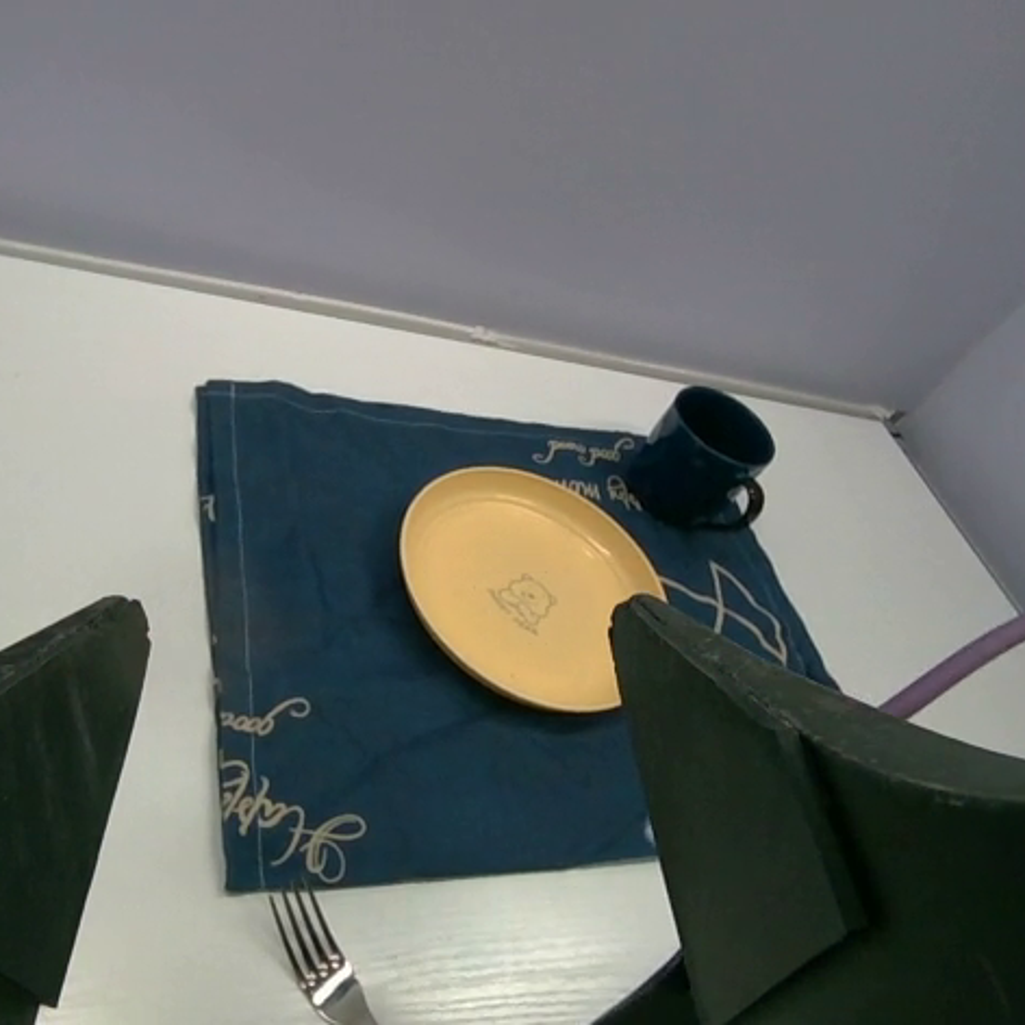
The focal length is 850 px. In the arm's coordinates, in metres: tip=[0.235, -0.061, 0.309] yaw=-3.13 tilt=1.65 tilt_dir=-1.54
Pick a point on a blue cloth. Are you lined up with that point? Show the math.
Blue cloth: at (342, 635)
Going straight down, the gripper lands at: (171, 1022)
Offset right in the picture ~ 0.062 m
Offset up in the picture ~ 0.210 m
Picture right, in the arm's axes = (cos(yaw), sin(yaw)) = (cos(-3.13), sin(-3.13)) = (-1.000, -0.012)
Picture up, in the arm's axes = (-sin(yaw), cos(yaw)) = (0.012, -1.000)
Move = offset right * picture right + offset up * picture up = 0.062 * (-1.000, -0.012) + 0.210 * (0.012, -1.000) = (-0.059, -0.211) m
Goal = tip + move = (0.235, -0.061) + (-0.059, -0.211) = (0.176, -0.272) m
Length of the move = sqrt((-0.059)**2 + (-0.211)**2) = 0.219 m
Lined up (within 0.02 m)? 0.219 >= 0.02, so no
